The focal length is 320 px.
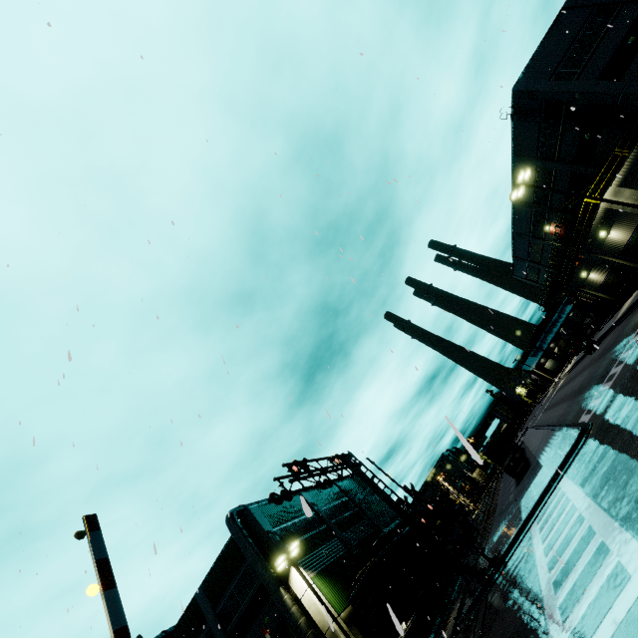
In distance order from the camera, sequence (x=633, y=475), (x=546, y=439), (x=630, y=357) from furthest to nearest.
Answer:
(x=546, y=439)
(x=630, y=357)
(x=633, y=475)

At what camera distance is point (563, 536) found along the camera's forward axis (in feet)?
32.0

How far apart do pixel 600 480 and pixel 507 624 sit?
5236 mm

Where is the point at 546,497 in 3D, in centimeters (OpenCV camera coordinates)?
(1037, 814, 1452)

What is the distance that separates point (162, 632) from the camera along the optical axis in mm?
28844

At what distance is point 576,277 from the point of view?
32.8m

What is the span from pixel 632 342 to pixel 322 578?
1047 inches

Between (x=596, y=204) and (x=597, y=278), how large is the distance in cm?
880

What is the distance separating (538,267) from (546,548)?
174 feet

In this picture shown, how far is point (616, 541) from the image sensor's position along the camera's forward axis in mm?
6656

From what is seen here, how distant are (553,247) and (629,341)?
1254 inches

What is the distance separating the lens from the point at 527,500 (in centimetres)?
1709

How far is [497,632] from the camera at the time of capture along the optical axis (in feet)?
33.5

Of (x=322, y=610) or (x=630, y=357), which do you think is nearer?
(x=630, y=357)

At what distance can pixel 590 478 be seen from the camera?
1062cm

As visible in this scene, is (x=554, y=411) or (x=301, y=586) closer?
(x=301, y=586)

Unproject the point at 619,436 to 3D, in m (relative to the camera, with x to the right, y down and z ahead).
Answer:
(9.85, 3.84, 10.45)

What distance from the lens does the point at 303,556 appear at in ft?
85.0

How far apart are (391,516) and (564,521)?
117 ft

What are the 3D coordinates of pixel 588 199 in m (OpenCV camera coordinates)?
(19.30, -8.52, 22.83)

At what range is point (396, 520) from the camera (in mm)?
37594

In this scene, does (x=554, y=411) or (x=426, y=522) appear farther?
(x=554, y=411)

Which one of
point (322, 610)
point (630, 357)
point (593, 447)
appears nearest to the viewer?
point (593, 447)
